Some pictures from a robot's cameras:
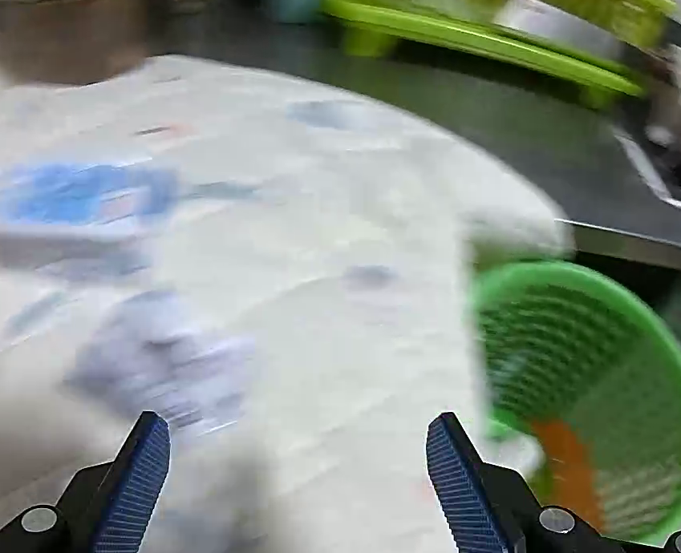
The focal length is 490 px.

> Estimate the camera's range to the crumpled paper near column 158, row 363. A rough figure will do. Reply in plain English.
Roughly 19 centimetres.
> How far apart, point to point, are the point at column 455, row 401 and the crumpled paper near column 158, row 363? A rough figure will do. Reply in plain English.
I'd say 15 centimetres.
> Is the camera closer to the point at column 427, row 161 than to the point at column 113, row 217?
No
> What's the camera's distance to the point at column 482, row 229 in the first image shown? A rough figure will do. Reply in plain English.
The point at column 482, row 229 in the first image shown sits about 37 centimetres away.
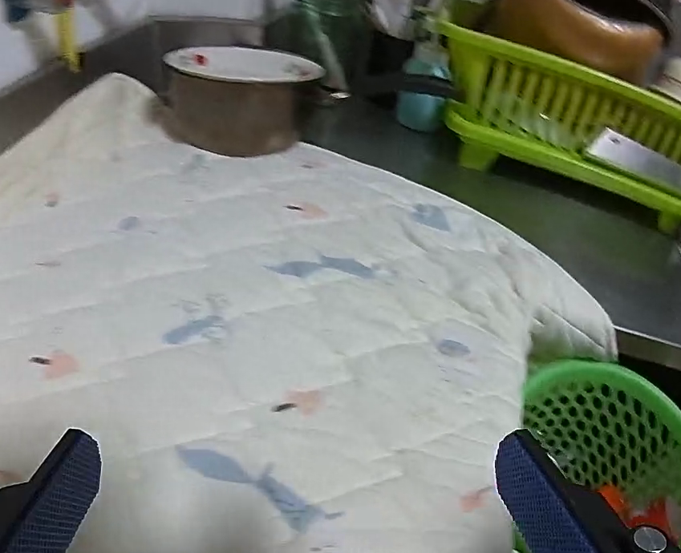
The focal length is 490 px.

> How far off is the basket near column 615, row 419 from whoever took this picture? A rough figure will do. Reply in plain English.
It's roughly 49 centimetres from the lens.
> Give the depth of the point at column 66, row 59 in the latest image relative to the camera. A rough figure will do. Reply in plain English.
Roughly 47 centimetres from the viewpoint.
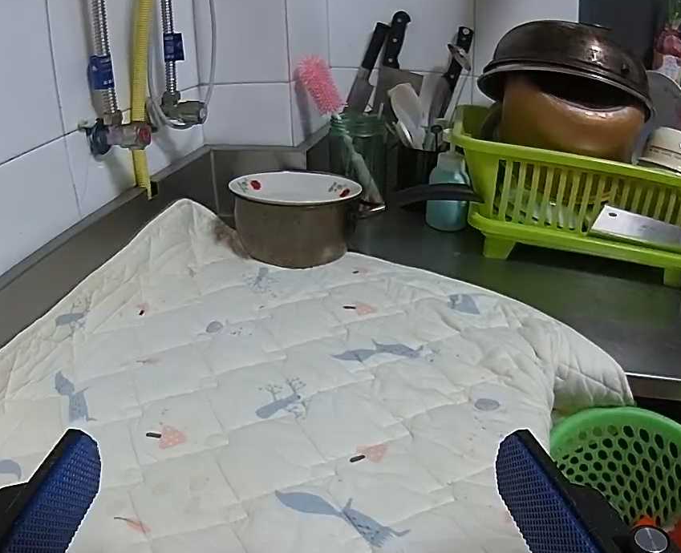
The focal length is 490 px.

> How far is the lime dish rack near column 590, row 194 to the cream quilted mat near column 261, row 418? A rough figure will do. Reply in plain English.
Close to 52 centimetres.
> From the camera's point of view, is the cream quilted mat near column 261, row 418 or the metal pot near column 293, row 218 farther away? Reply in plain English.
The metal pot lies farther out.
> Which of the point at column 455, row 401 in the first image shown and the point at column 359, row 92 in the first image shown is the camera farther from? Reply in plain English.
That's the point at column 359, row 92 in the first image shown.
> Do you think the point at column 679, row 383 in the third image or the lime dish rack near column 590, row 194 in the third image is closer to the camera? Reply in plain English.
Going with the point at column 679, row 383 in the third image.
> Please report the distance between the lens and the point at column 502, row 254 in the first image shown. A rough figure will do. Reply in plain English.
Maybe 39 centimetres.
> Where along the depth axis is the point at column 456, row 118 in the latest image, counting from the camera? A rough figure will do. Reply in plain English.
75 centimetres.
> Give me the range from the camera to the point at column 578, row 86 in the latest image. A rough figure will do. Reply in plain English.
I'd say 56 centimetres.
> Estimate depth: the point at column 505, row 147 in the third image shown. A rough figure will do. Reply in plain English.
Depth: 60 centimetres.
